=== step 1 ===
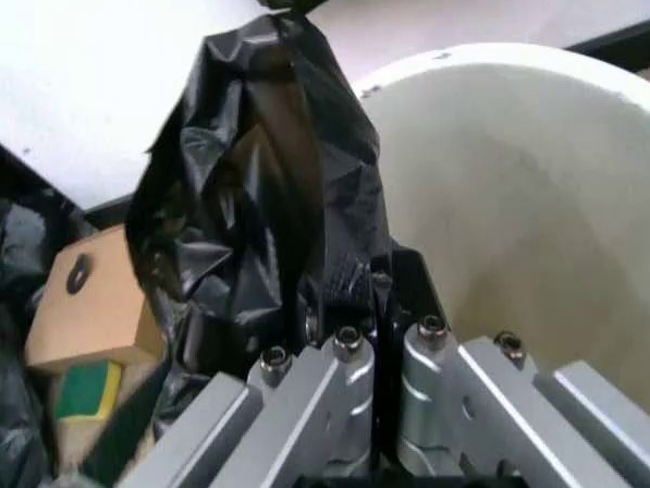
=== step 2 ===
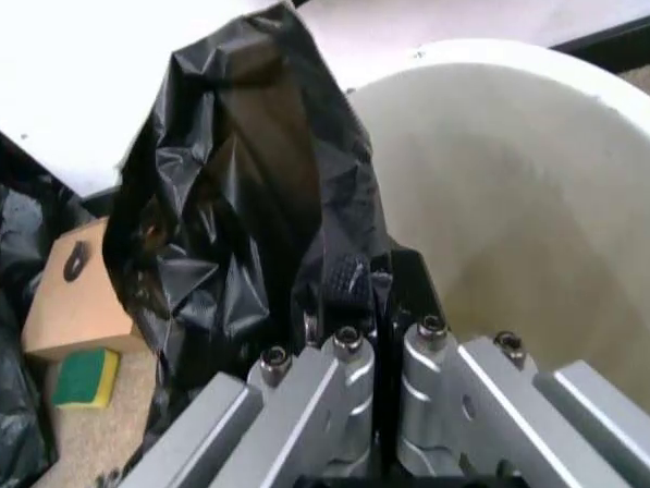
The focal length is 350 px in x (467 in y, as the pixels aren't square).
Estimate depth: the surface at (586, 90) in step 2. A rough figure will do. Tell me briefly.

Looks like 0.16m.

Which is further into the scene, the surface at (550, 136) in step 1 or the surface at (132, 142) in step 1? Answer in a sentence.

I think the surface at (132, 142) in step 1.

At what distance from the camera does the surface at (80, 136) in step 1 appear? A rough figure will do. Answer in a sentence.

The surface at (80, 136) in step 1 sits about 0.60m away.

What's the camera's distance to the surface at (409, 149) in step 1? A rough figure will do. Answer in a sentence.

It's about 0.23m away.

